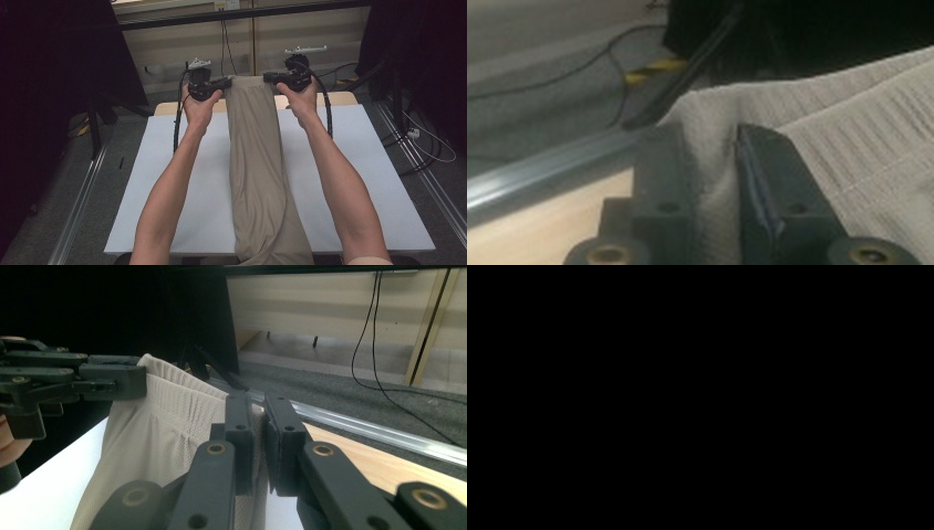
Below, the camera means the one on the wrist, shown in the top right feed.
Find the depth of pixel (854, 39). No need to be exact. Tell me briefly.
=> 5ft from the camera.
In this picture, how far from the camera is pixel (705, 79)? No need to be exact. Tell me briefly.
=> Depth: 5ft.
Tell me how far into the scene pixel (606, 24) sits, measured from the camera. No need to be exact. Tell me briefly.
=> It's 6ft away.
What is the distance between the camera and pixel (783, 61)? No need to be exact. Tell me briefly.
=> 5ft from the camera.
